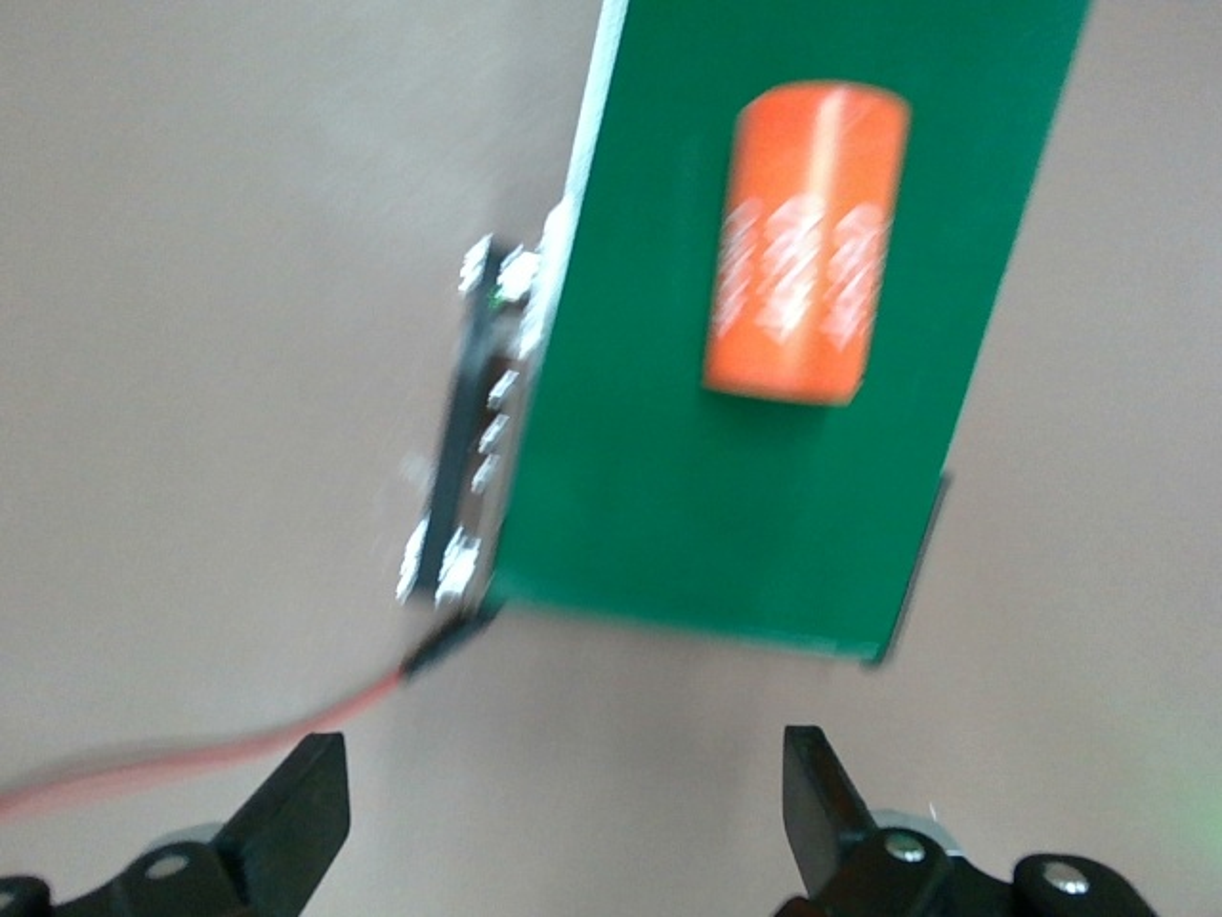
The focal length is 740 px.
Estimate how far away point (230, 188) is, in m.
0.273
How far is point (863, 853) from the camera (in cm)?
10.5
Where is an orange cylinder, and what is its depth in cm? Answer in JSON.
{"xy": [816, 144], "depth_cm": 20.3}
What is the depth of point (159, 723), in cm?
30.9
